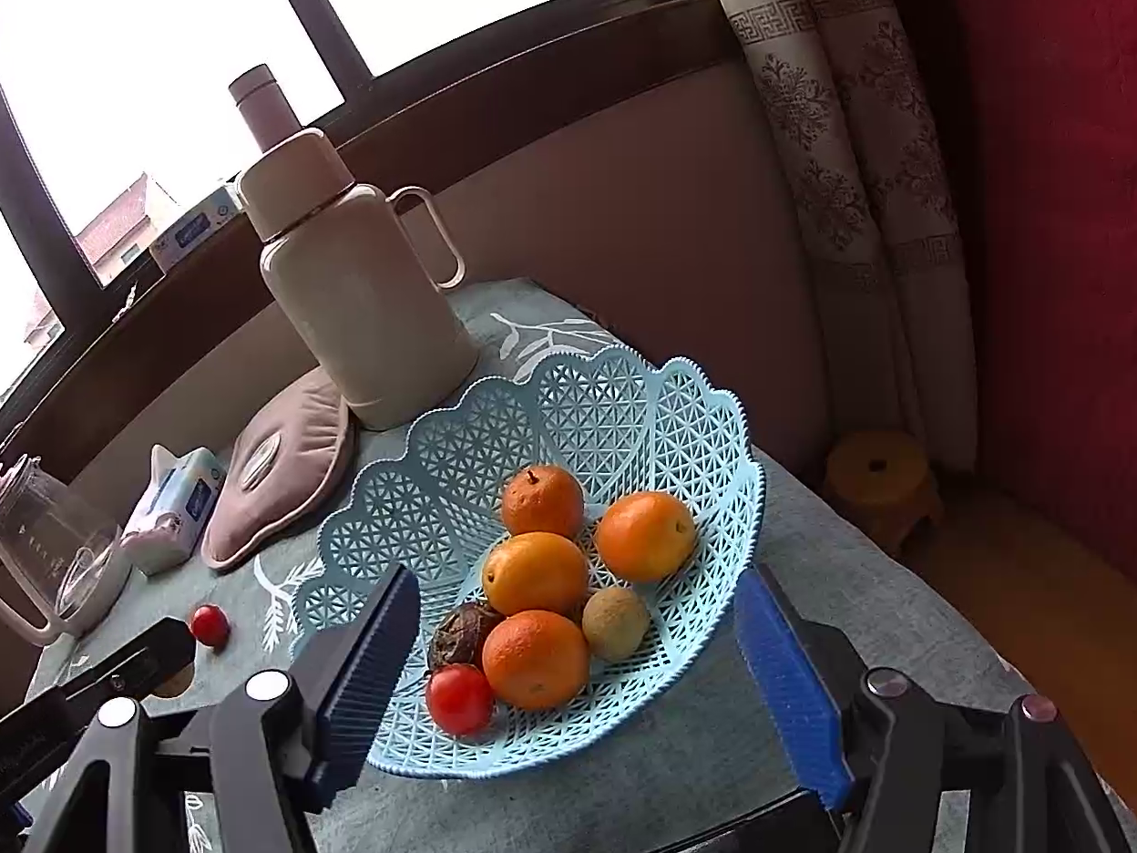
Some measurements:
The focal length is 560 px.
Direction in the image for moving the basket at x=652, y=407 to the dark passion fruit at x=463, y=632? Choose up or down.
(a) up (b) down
b
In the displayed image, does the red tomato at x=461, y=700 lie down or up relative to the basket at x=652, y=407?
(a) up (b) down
b
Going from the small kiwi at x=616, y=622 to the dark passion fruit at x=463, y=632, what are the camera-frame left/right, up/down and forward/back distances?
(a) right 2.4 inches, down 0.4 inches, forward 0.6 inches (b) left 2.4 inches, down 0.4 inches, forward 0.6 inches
b
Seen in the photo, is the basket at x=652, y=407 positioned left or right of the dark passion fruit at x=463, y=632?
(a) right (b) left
a
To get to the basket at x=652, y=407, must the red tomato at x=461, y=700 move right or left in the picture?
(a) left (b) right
b
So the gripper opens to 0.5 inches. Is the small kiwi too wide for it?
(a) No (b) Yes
b
